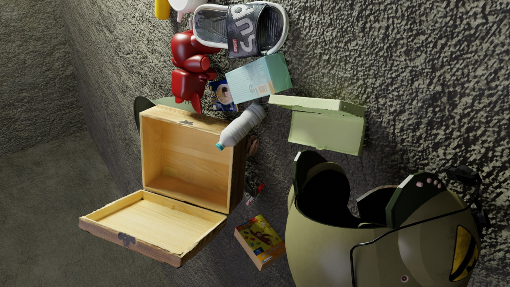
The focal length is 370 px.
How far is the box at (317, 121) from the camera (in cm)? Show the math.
Opposite edges: (269, 103), (365, 119)
Actual span ≈ 17.6 cm
Apparent span = √((365 - 269)² + (119 - 103)²) = 97 px
Depth = focal length · actual span / apparent span = 370 · 17.6 / 97 = 67.1 cm
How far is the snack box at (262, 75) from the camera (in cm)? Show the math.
Opposite edges: (228, 87), (288, 68)
Actual span ≈ 13.3 cm
Apparent span = √((288 - 228)² + (87 - 68)²) = 63 px
Depth = focal length · actual span / apparent span = 370 · 13.3 / 63 = 78.1 cm
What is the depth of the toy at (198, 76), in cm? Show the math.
Opposite edges: (191, 30), (179, 103)
Actual span ≈ 18.9 cm
Apparent span = √((191 - 179)² + (103 - 30)²) = 74 px
Depth = focal length · actual span / apparent span = 370 · 18.9 / 74 = 94.5 cm
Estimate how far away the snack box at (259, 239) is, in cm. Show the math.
Opposite edges: (246, 221), (275, 261)
Actual span ≈ 13.6 cm
Apparent span = √((275 - 246)² + (261 - 221)²) = 49 px
Depth = focal length · actual span / apparent span = 370 · 13.6 / 49 = 102.7 cm
